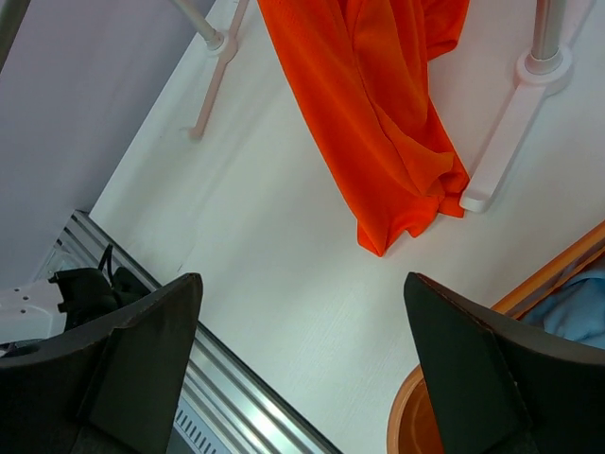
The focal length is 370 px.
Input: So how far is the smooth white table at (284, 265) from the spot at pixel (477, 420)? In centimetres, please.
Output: 43.9
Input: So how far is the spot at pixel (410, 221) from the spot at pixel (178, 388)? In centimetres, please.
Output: 35.9
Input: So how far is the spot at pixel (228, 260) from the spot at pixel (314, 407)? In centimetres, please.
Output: 24.2
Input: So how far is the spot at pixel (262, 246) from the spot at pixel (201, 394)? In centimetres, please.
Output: 22.9
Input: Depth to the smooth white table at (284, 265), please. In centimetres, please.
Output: 52.2
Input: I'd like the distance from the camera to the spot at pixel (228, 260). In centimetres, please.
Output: 56.5
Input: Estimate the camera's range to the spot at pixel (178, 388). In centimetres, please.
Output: 12.3
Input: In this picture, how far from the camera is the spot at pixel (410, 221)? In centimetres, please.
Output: 43.6
